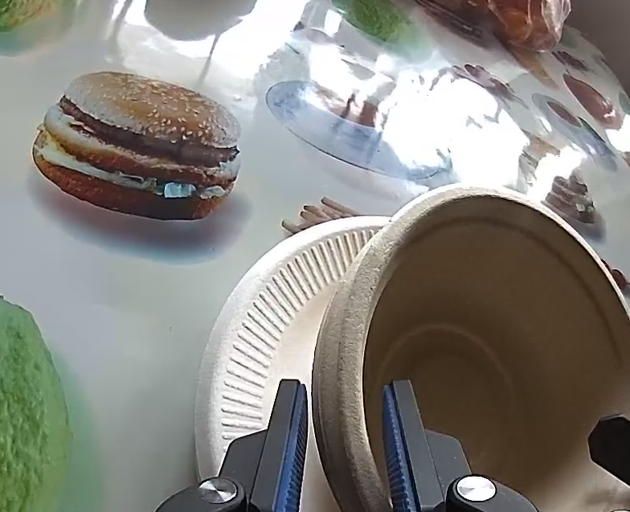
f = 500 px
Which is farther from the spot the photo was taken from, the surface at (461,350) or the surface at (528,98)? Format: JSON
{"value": "surface at (528,98)"}
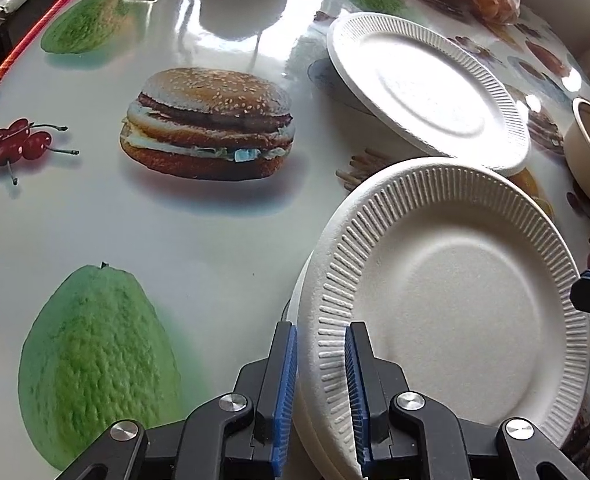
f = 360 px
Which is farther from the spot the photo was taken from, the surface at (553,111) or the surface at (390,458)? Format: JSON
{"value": "surface at (553,111)"}
